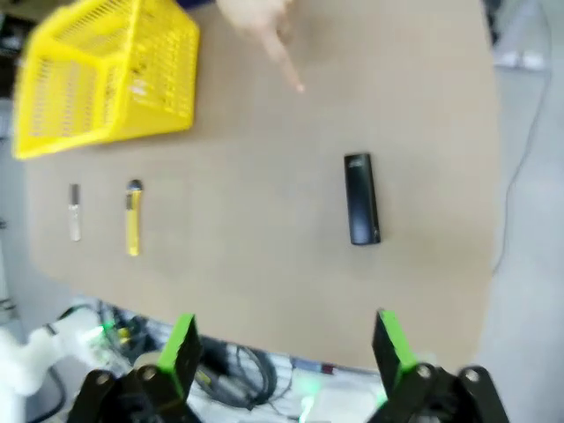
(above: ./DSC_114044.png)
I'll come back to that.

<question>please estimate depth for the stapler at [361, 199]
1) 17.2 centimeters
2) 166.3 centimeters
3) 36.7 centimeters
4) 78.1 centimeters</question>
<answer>3</answer>
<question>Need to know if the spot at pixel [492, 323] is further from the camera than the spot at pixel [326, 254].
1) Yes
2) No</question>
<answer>1</answer>
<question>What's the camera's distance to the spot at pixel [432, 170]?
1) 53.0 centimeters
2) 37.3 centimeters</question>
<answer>2</answer>
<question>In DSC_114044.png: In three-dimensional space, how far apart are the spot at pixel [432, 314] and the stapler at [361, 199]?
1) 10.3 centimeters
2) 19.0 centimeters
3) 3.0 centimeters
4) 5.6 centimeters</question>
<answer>2</answer>
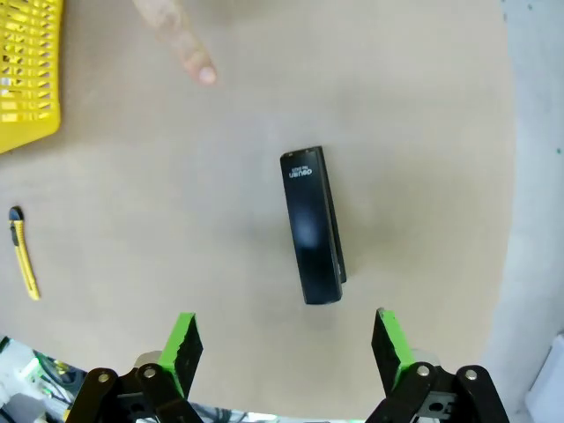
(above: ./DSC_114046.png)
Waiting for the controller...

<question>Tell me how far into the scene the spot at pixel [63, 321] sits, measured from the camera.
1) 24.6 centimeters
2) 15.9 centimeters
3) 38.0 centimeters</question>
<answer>3</answer>
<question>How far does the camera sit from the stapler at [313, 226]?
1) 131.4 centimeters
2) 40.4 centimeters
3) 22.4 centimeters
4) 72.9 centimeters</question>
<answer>3</answer>
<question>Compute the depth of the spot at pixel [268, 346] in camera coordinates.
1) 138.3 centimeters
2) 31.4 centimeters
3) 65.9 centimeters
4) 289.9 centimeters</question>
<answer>2</answer>
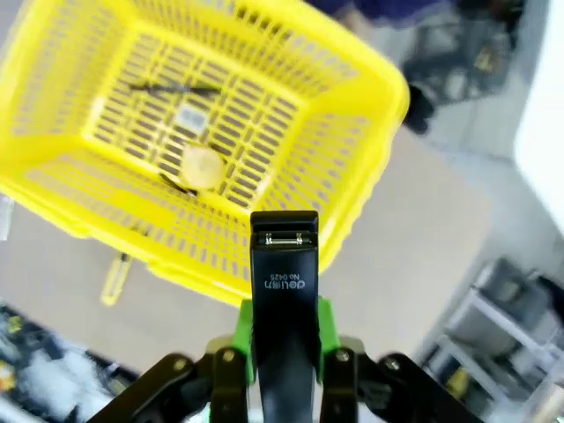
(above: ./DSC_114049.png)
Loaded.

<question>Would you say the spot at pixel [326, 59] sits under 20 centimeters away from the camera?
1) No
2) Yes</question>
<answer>1</answer>
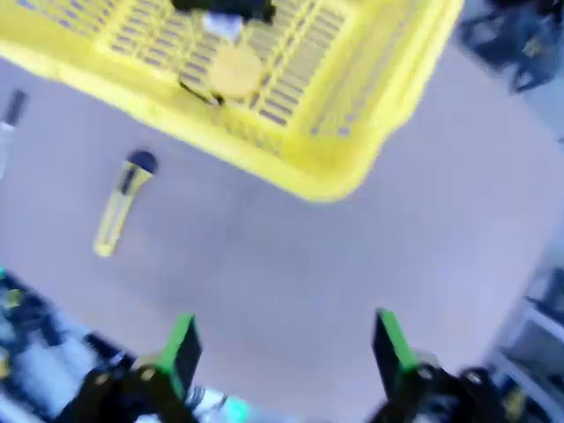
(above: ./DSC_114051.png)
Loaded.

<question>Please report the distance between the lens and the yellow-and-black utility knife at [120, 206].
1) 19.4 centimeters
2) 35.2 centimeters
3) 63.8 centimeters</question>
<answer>2</answer>
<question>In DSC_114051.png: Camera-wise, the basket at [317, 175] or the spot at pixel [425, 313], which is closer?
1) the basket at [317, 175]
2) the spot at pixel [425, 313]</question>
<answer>1</answer>
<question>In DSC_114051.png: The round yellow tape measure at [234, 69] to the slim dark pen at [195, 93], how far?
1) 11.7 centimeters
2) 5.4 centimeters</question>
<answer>2</answer>
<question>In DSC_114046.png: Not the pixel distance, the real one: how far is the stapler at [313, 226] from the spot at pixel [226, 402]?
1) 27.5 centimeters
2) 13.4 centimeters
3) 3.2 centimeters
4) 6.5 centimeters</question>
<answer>1</answer>
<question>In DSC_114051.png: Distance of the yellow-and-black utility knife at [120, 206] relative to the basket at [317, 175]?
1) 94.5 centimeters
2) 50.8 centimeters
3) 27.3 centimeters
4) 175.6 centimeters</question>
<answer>3</answer>
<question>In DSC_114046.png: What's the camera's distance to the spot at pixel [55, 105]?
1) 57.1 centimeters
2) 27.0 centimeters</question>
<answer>2</answer>
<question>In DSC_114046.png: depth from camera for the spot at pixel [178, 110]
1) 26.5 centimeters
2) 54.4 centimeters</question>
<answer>1</answer>
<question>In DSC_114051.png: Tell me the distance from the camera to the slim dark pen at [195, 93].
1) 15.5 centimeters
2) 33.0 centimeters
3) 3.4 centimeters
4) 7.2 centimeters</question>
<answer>2</answer>
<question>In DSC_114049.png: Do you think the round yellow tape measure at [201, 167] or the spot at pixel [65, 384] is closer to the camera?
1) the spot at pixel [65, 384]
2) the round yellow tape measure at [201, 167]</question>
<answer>2</answer>
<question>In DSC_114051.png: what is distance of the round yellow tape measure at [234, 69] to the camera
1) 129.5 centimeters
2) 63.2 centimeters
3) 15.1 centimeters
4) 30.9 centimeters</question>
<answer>4</answer>
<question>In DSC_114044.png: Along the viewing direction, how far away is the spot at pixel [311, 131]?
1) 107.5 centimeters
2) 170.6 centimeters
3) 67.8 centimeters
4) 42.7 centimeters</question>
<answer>4</answer>
